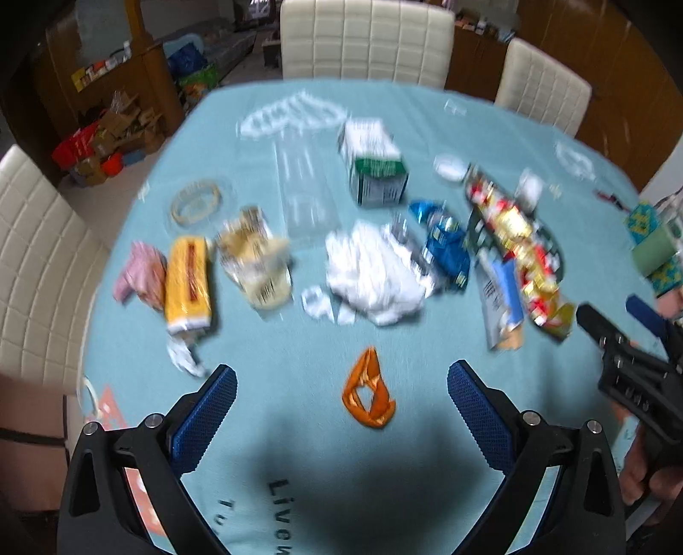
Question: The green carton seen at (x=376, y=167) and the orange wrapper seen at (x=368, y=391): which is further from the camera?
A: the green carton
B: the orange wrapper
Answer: A

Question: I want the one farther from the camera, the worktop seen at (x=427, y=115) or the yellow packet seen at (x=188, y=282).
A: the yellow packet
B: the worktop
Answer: B

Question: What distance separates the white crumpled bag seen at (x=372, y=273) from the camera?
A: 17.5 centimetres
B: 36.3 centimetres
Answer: A

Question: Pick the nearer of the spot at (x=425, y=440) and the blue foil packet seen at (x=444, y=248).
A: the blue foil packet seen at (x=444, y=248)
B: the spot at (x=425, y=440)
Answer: B

